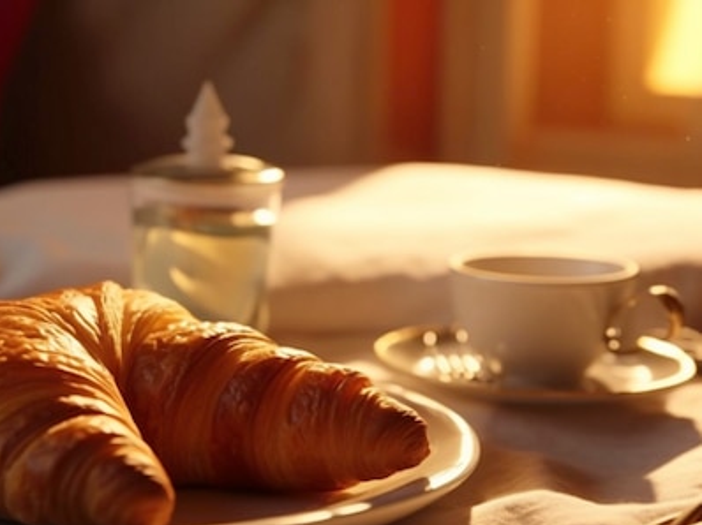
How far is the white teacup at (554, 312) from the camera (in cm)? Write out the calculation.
Edge pixels: (452, 302), (635, 302)
Real size ≈ 7.8 cm
Size in the image = 635 − 452 = 183 px
Focal length ≈ 2270 px
Distance = focal length × real size / size in the image = 2270 × 7.8 / 183 = 96.8 cm
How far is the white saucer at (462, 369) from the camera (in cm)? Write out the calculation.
Edge pixels: (377, 359), (696, 375)
Real size ≈ 13.9 cm
Size in the image = √((696 − 377)² + (375 − 359)²) = 319 px
Distance = focal length × real size / size in the image = 2270 × 13.9 / 319 = 98.9 cm
